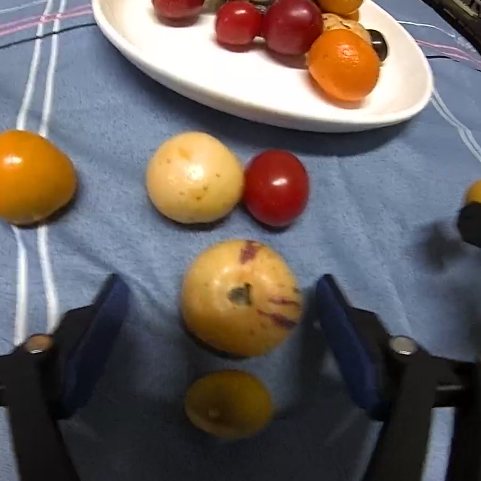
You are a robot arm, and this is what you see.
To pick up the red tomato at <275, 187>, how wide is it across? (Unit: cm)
2.7 cm
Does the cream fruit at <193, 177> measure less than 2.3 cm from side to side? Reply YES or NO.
NO.
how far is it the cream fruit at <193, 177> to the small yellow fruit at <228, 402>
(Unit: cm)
Estimated: 7.8 cm.
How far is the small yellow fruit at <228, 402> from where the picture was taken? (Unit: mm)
It's about 88 mm away.
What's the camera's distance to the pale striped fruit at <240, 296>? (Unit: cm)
About 9.8 cm from the camera.
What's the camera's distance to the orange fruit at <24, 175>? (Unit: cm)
I'd say 10.6 cm.
